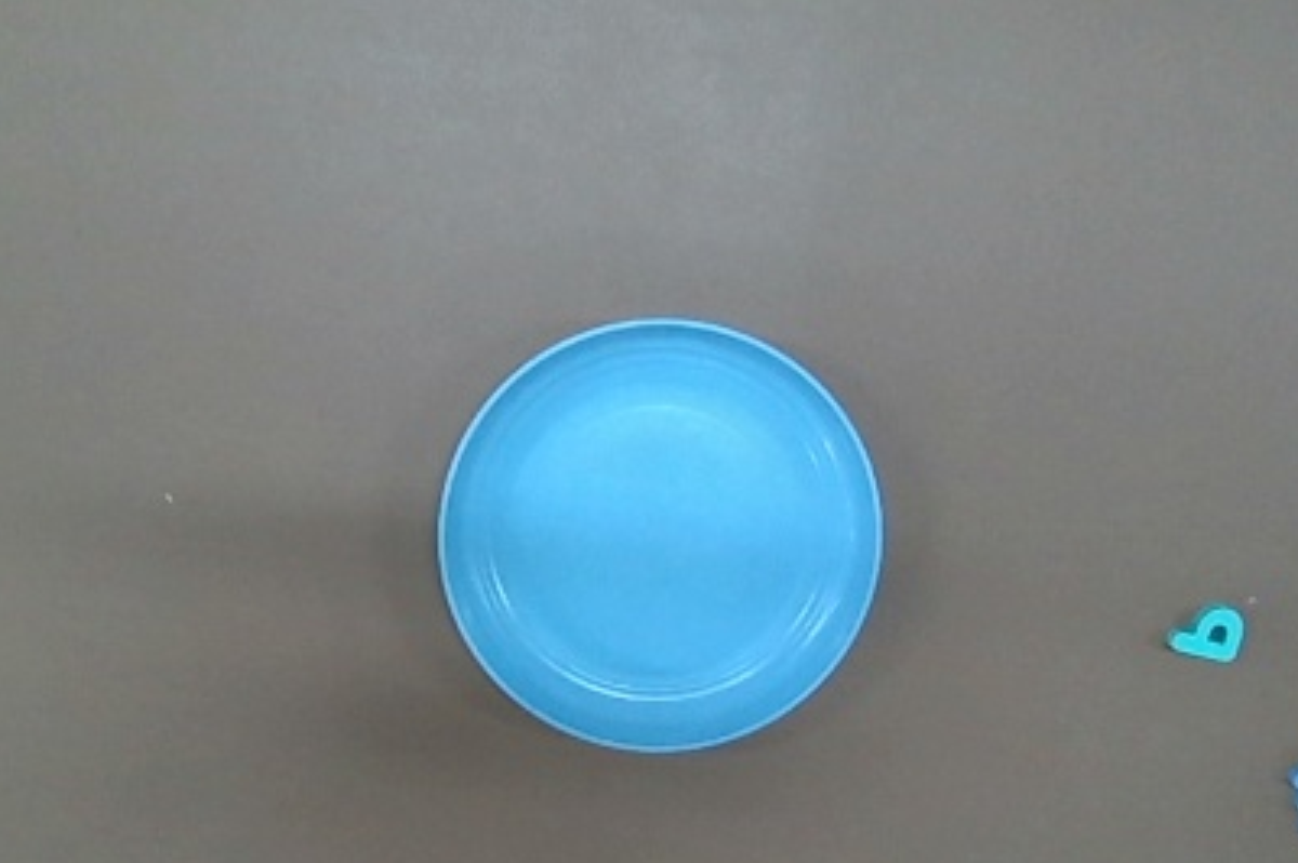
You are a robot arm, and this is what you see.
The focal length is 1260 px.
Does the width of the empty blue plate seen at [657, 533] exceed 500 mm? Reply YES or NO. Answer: NO.
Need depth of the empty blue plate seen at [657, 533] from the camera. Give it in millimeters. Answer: 575 mm.
